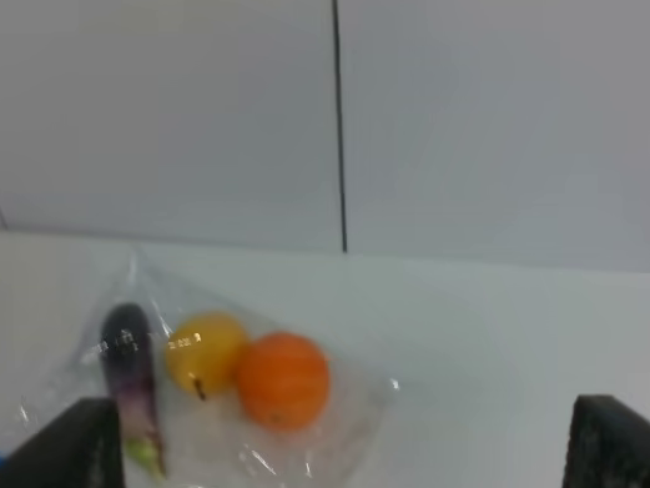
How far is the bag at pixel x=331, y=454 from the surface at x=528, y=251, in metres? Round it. 0.30 metres.
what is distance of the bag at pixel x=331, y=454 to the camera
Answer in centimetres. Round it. 61 centimetres.
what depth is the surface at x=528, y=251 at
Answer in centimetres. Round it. 76 centimetres.
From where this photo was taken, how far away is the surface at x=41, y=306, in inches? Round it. 30 inches.
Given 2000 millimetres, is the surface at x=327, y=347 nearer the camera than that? Yep.
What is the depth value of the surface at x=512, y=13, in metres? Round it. 0.59 metres.
